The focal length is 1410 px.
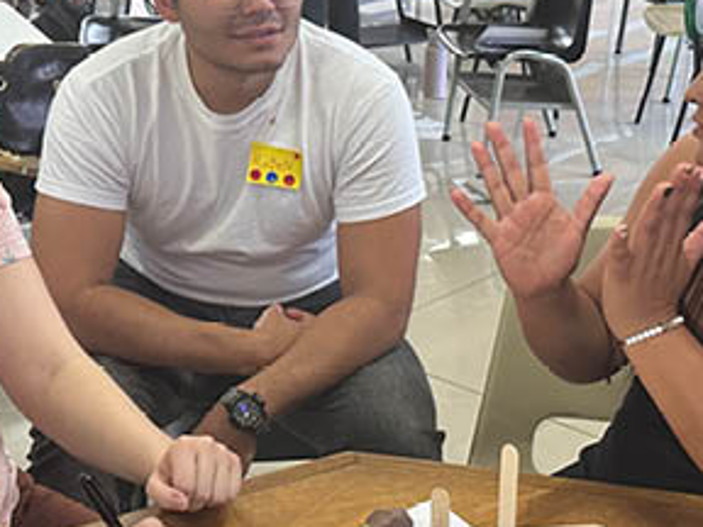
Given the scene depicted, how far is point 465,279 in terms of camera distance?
425 centimetres

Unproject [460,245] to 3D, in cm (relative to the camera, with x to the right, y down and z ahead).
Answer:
(35, -6, 454)

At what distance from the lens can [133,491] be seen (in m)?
2.09

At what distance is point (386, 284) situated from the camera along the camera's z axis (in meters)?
2.34

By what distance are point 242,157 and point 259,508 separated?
0.99 m

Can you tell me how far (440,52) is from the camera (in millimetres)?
5904

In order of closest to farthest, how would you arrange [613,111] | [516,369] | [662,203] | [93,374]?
1. [662,203]
2. [93,374]
3. [516,369]
4. [613,111]

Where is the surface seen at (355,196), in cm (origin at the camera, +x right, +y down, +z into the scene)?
(1, -11, 235)

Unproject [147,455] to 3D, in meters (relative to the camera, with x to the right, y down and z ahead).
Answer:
(-0.25, 0.23, 1.69)

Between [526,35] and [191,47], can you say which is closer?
[191,47]

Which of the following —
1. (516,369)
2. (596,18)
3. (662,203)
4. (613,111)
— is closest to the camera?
(662,203)

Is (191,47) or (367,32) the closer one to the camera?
(191,47)

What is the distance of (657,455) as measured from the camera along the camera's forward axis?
5.92 ft

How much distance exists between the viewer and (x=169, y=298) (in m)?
2.50

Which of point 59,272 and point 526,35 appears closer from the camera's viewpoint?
point 59,272

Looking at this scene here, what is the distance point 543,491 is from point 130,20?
366 cm

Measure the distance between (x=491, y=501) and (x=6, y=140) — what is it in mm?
1916

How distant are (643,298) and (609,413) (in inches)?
26.4

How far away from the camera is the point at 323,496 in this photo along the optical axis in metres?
1.51

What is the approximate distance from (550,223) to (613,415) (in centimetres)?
46

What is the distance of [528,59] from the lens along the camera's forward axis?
4986 mm

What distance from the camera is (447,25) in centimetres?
527

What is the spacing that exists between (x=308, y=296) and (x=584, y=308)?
740 mm
